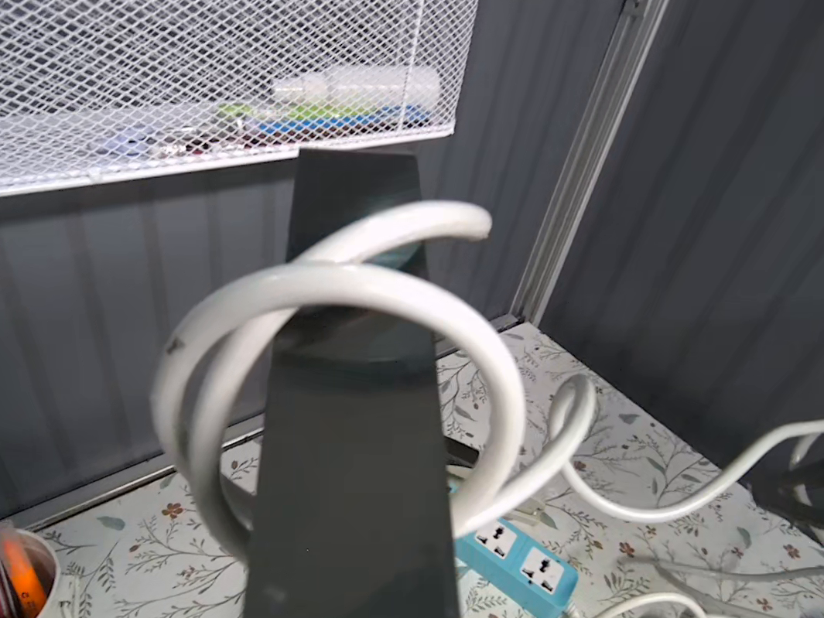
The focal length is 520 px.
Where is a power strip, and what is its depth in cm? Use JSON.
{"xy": [501, 551], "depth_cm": 50.5}
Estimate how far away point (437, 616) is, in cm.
6.9
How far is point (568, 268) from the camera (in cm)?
80.5
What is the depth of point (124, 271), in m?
0.448
